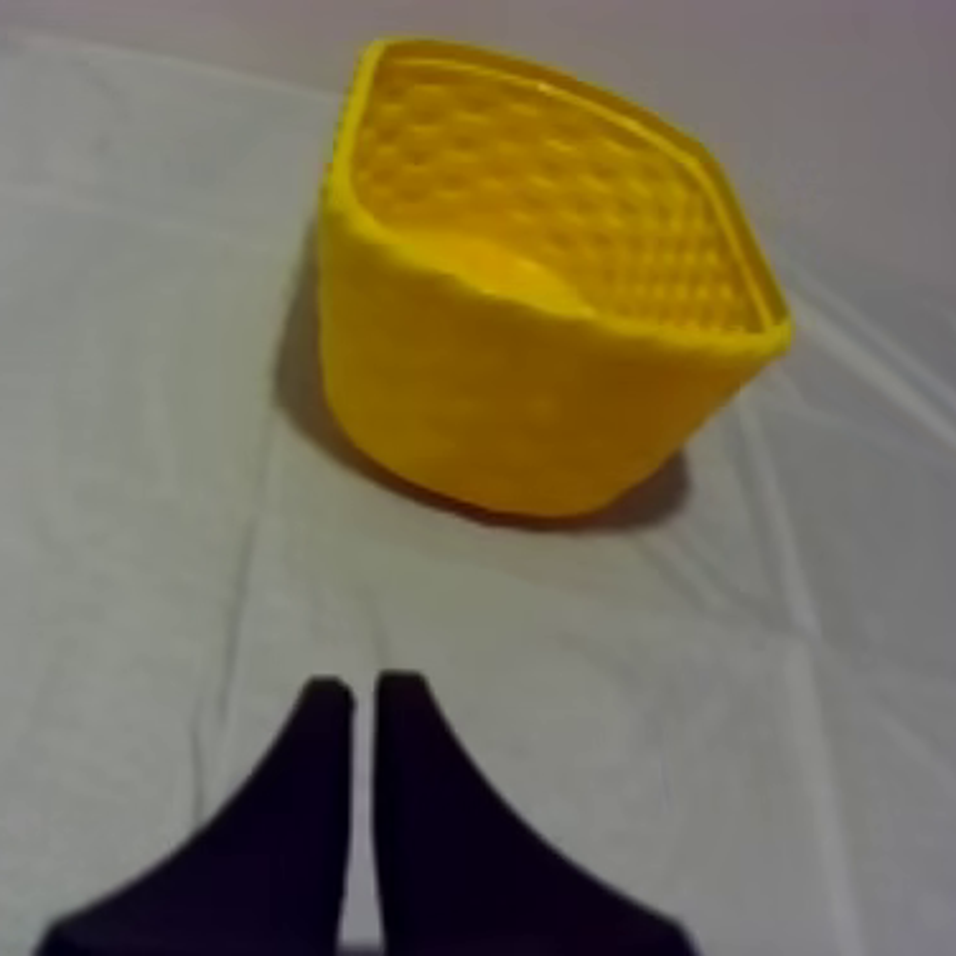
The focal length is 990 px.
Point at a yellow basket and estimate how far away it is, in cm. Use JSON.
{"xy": [555, 314], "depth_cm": 29.7}
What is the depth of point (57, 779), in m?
0.259
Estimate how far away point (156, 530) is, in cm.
33.0
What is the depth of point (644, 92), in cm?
60.5
